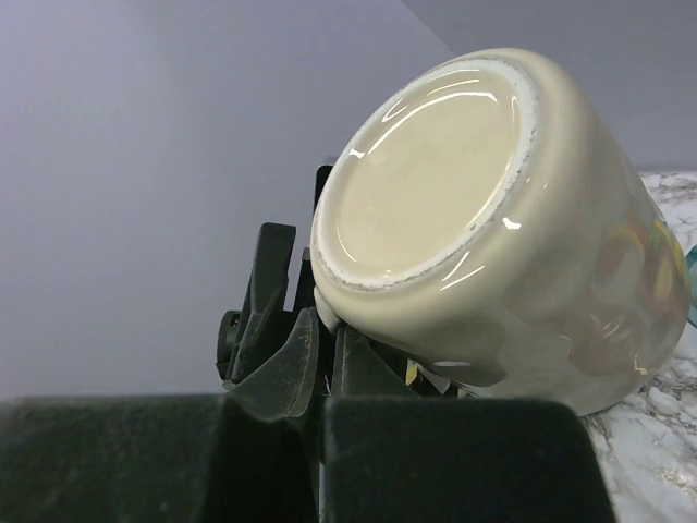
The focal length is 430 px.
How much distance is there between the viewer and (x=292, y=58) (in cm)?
70.1

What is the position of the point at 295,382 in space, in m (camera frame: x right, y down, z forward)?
(-0.011, 0.023, 0.084)

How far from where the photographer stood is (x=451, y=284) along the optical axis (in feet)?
0.308

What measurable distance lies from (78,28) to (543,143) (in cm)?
74.4

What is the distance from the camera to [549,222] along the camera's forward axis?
0.088 m

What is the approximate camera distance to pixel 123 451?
0.031m

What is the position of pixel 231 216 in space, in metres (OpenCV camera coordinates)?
(-0.204, -0.081, 0.726)

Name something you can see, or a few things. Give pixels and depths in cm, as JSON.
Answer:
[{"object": "mug", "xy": [490, 218], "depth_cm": 9.3}]

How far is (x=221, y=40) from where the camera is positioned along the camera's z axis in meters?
0.665

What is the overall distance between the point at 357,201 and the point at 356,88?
67.5 centimetres

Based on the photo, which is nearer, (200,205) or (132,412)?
(132,412)

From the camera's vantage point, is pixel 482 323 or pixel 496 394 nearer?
pixel 482 323

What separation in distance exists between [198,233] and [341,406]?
73.2 centimetres

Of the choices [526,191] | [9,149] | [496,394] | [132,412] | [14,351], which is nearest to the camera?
[132,412]

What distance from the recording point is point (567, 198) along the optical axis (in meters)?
0.089

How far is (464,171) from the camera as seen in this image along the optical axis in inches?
4.14

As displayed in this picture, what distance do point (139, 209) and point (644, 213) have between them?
713 mm

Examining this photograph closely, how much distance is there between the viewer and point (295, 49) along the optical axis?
0.699m
